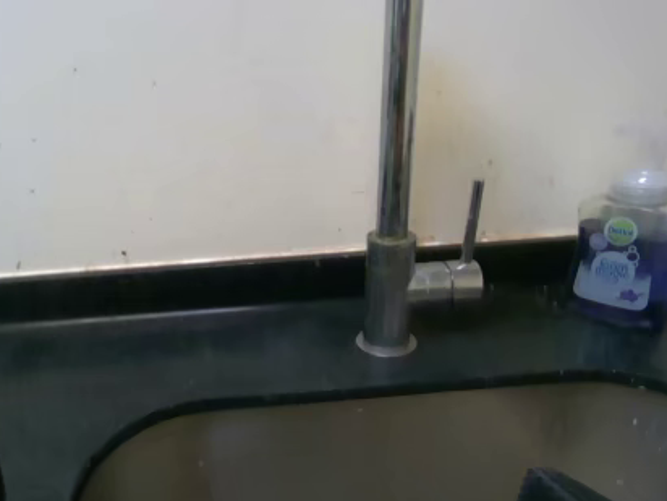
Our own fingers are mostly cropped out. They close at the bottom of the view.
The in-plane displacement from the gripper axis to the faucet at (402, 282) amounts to 10.6 centimeters to the right and 11.0 centimeters down.
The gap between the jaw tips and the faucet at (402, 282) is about 33.9 centimeters.
